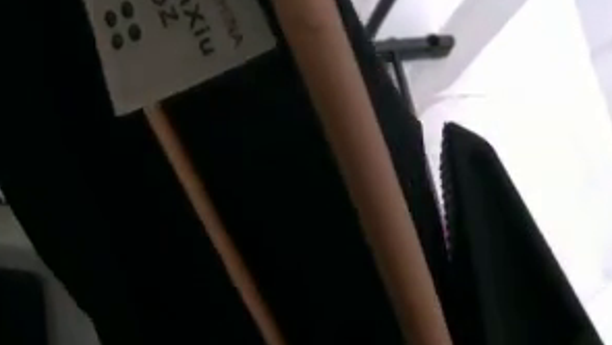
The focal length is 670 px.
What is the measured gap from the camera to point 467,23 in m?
1.311

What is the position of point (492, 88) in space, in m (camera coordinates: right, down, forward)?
(0.367, -0.164, 1.277)

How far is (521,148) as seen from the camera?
1249mm

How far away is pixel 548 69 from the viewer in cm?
130.9

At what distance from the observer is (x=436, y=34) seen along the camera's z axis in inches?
49.83

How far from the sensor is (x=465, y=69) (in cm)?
128.0

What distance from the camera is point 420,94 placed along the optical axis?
49.35 inches

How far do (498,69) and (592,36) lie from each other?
23.8cm

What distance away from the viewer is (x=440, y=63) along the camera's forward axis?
1273 mm

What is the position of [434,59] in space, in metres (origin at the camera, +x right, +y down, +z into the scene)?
(0.252, -0.218, 1.275)

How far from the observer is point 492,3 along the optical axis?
1332mm

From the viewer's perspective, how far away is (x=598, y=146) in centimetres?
127.6

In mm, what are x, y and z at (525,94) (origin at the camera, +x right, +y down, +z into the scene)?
(436, -153, 1283)
